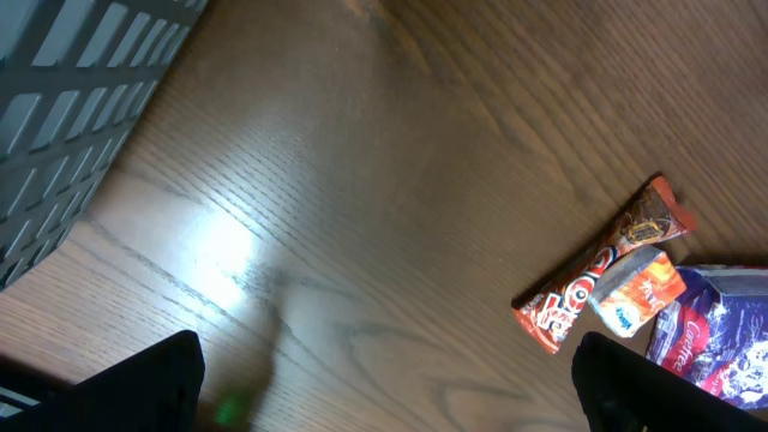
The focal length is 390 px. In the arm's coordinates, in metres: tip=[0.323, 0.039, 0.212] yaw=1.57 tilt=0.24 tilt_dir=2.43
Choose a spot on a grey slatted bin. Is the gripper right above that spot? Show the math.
Grey slatted bin: at (89, 49)
Where the gripper would land: (341, 182)
Error right in the image ≈ -0.101 m
Error up in the image ≈ 0.079 m
Image right, in the arm's axes = (cos(yaw), sin(yaw)) = (cos(1.57), sin(1.57)) = (0.001, 1.000)
Image up, in the arm's axes = (-sin(yaw), cos(yaw)) = (-1.000, 0.001)
Move = error right * image right + error up * image up = -0.101 * (0.001, 1.000) + 0.079 * (-1.000, 0.001) = (-0.079, -0.101) m
Target = tip + move = (0.323, 0.039) + (-0.079, -0.101) = (0.244, -0.062) m
Distance to move = sqrt((-0.079)^2 + (-0.101)^2) = 0.128 m
Lined up (within 0.02 m)? 0.128 >= 0.02, so no
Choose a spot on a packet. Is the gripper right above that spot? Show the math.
Packet: at (654, 221)
Where the gripper would land: (341, 182)
Error right in the image ≈ 0.256 m
Error up in the image ≈ -0.031 m
Image right, in the arm's axes = (cos(yaw), sin(yaw)) = (cos(1.57), sin(1.57)) = (0.001, 1.000)
Image up, in the arm's axes = (-sin(yaw), cos(yaw)) = (-1.000, 0.001)
Move = error right * image right + error up * image up = 0.256 * (0.001, 1.000) + (-0.031) * (-1.000, 0.001) = (0.031, 0.256) m
Target = tip + move = (0.323, 0.039) + (0.031, 0.256) = (0.354, 0.295) m
Distance to move = sqrt(0.031^2 + 0.256^2) = 0.258 m
Lined up (within 0.02 m)? 0.258 >= 0.02, so no
